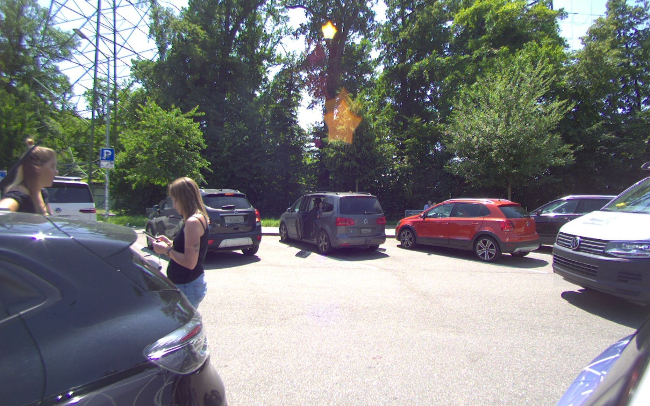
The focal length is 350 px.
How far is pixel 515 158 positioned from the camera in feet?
55.1

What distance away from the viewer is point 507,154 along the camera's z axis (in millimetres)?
16860

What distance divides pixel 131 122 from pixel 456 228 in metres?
29.3

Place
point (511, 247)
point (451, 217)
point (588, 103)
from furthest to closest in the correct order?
point (588, 103) → point (451, 217) → point (511, 247)

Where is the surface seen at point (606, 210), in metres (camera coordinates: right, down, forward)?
(4.22, 0.11, 5.32)

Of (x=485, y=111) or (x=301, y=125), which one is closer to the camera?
(x=485, y=111)

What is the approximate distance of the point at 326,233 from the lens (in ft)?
30.0

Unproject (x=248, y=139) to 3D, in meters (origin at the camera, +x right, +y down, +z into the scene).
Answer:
(-6.62, -5.31, 29.70)

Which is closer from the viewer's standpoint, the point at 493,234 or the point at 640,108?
the point at 493,234

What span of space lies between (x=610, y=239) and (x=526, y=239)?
12.0 feet

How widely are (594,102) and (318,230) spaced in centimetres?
2185

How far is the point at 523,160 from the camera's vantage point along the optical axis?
16.6 meters

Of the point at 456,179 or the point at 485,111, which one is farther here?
the point at 456,179

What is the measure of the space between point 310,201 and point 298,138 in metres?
18.1

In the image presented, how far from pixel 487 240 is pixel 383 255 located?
255cm

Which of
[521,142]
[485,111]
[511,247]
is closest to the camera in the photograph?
[511,247]

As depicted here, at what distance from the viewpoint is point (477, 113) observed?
21.8 meters

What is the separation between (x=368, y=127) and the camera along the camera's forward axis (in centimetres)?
1833

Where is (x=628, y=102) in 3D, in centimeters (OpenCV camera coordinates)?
(2014, -645, 2344)

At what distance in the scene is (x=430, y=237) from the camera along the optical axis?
975 cm

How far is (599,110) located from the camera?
842 inches

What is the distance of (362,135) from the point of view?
18.4 m

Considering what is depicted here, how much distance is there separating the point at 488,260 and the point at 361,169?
427 inches
